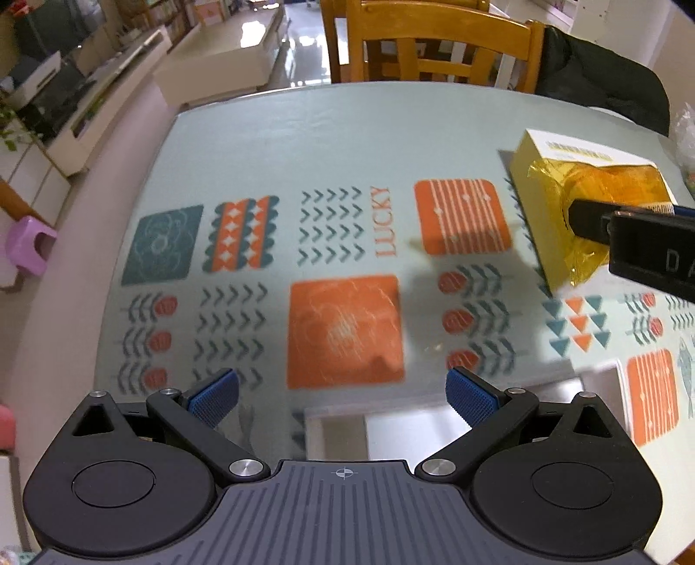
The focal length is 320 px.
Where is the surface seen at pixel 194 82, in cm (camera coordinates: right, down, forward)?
(-91.3, -131.1, 150.9)

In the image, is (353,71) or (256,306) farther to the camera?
(353,71)

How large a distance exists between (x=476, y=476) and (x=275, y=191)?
0.355 metres

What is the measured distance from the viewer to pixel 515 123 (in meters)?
0.393

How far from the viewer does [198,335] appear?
29.1cm

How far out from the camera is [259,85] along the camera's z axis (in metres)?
1.676

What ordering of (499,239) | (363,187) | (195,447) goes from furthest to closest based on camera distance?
(363,187), (499,239), (195,447)

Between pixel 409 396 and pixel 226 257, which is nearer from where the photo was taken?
pixel 409 396

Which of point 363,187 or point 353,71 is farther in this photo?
point 353,71

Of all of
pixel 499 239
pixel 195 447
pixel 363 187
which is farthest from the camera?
pixel 363 187

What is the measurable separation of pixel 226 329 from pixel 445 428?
0.698 ft

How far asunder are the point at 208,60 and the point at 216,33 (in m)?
0.467

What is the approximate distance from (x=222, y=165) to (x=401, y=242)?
0.255m

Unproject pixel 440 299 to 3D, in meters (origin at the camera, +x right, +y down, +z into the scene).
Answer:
(0.089, 0.002, 0.292)

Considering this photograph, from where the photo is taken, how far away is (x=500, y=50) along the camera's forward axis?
46.5cm

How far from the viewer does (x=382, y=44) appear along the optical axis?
2.175 feet

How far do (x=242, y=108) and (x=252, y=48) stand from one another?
1485 mm

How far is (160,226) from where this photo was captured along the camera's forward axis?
1.149ft

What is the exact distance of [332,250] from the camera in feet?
1.046

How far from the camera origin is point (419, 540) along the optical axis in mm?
41

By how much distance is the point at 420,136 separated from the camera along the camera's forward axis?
15.02 inches

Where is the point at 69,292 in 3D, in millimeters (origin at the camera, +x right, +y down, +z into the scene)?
(-1412, -24, 1227)
